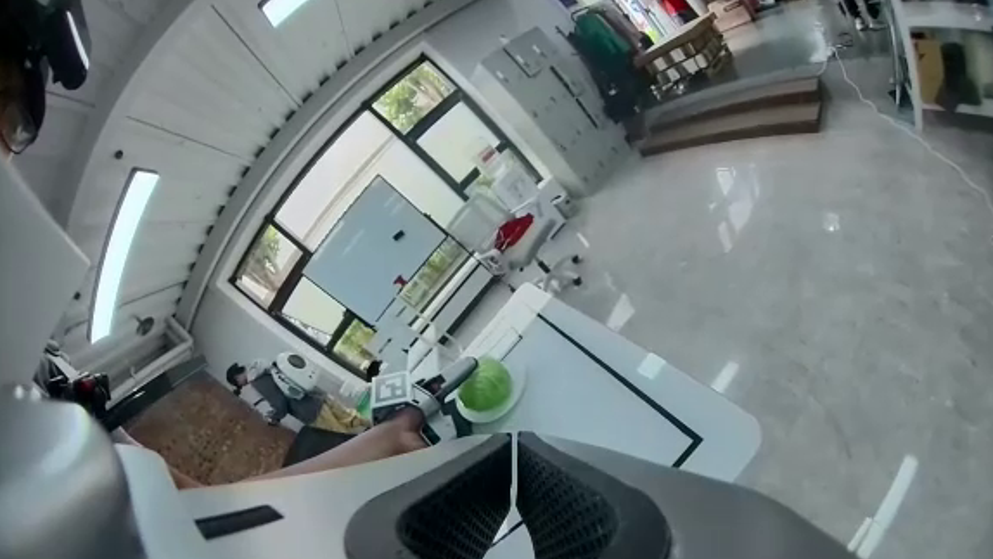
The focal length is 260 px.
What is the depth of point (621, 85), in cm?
238.5
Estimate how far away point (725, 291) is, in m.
1.034
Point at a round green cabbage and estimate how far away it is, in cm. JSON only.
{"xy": [488, 386], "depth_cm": 43.8}
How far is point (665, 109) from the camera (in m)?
2.258
